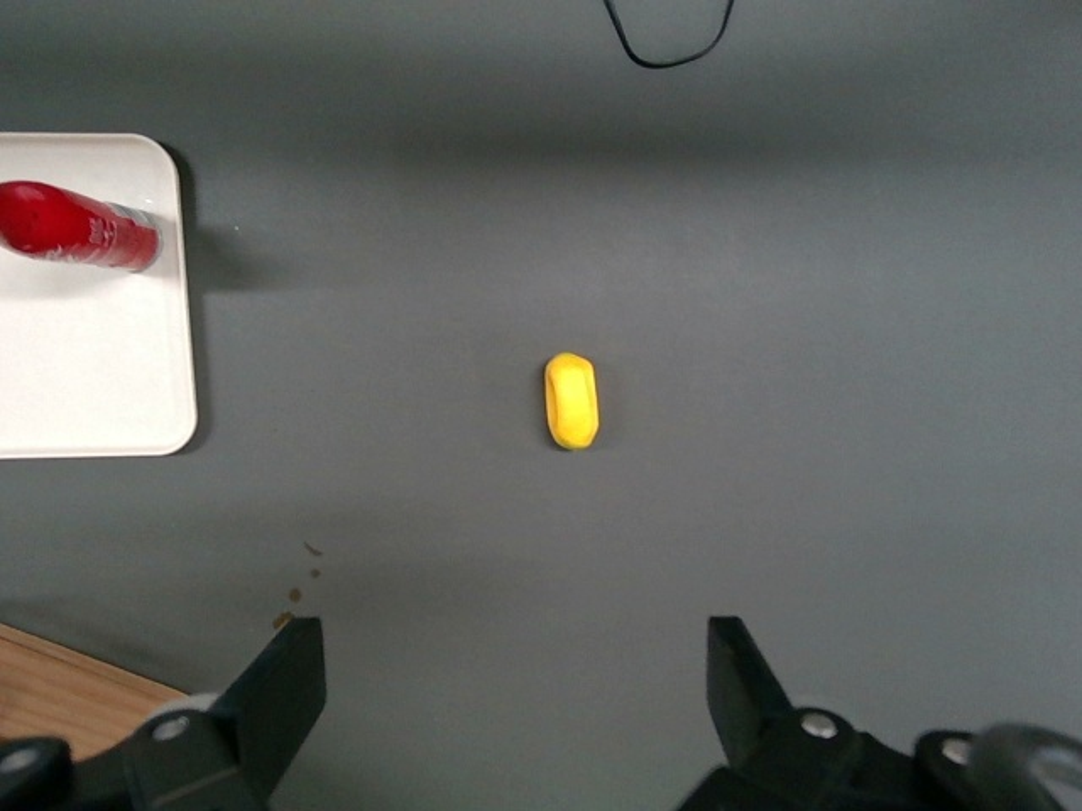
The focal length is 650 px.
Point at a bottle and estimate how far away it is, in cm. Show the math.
Location: (54, 223)
Edge pixels: (75, 261), (82, 194)
Span in pixels = √((82 - 75)² + (261 - 194)²) = 67 px
Physical span ≈ 4.6 cm
Distance = focal length · physical span / span in pixels = 650 · 4.6 / 67 = 44.6 cm
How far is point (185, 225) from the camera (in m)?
0.546
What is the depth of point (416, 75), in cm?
54.3
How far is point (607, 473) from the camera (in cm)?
59.5
